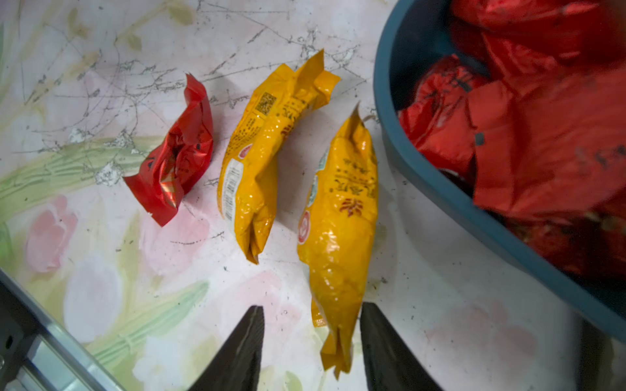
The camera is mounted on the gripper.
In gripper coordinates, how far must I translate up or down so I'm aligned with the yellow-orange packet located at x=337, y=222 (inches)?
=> 1.3 in up
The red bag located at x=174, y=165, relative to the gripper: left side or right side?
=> Left
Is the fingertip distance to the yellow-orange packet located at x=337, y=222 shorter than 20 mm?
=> No
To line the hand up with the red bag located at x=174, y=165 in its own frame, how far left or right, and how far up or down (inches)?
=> 3.7 in left / 1.4 in up
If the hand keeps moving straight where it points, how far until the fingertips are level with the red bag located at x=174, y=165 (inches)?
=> 3.1 in
